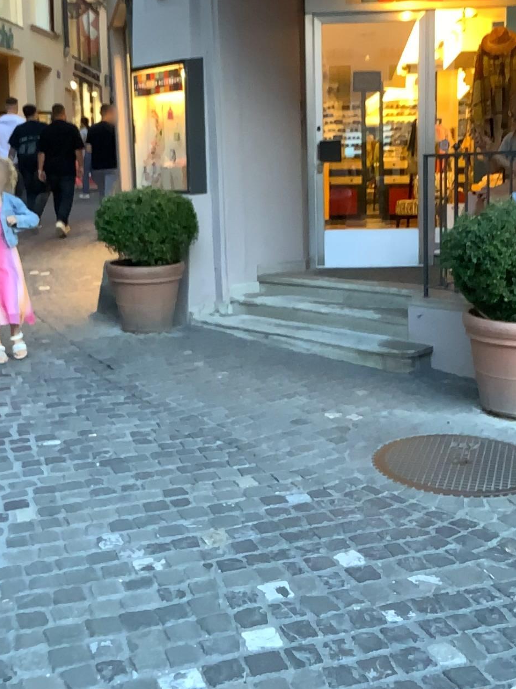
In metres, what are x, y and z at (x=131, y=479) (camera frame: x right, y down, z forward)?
(-0.49, 0.52, 3.50)

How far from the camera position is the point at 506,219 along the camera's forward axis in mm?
4053

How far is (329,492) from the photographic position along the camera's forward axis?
338cm

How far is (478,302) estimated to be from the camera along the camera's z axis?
4.27 metres

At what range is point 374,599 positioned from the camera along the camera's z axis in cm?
259

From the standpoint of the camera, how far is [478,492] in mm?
3394

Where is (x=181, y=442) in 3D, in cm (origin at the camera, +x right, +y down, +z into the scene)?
(-34, 43, 393)

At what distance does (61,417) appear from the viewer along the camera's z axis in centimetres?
425

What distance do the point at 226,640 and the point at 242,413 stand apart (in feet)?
6.59

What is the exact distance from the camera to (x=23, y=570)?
9.11ft

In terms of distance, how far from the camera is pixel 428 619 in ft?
8.15

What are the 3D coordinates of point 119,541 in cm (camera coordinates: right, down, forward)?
(-45, 64, 297)

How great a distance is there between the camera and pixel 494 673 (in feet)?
7.36
